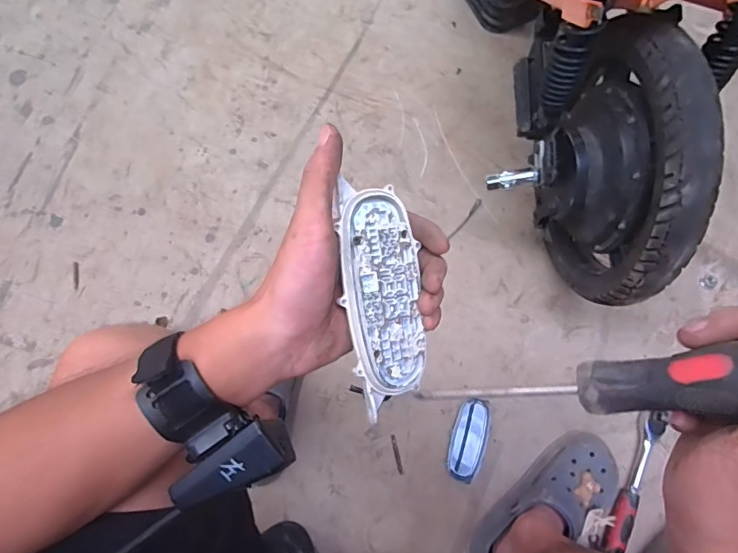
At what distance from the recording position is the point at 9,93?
35.06 inches

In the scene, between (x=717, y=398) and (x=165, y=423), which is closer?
(x=717, y=398)

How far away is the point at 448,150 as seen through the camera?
0.904 m

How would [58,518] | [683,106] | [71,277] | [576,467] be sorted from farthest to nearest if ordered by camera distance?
[71,277] > [576,467] > [683,106] > [58,518]

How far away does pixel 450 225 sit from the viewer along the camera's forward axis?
2.797ft

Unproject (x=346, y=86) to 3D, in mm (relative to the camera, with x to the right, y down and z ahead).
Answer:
(-45, -379, 938)

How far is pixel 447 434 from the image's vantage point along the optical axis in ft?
2.422

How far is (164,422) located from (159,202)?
68.5 cm

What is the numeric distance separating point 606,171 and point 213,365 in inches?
22.00

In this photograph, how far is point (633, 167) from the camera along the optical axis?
1.867 feet

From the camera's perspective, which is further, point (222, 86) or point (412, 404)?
point (222, 86)

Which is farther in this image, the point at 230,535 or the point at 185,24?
the point at 185,24

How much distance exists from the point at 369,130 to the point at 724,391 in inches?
31.42

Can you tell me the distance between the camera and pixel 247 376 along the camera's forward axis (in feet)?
0.864

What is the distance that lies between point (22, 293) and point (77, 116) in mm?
351

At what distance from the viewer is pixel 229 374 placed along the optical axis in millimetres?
258

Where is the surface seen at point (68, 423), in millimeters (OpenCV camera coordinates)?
(-162, 79, 245)

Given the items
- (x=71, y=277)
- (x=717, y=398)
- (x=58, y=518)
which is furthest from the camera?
(x=71, y=277)

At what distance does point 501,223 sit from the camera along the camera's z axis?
33.71 inches

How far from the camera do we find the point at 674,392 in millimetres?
202

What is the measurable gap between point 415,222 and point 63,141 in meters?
0.863

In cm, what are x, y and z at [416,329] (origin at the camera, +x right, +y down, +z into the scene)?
(3.0, 3.4, 29.1)

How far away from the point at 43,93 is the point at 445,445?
98.4 centimetres
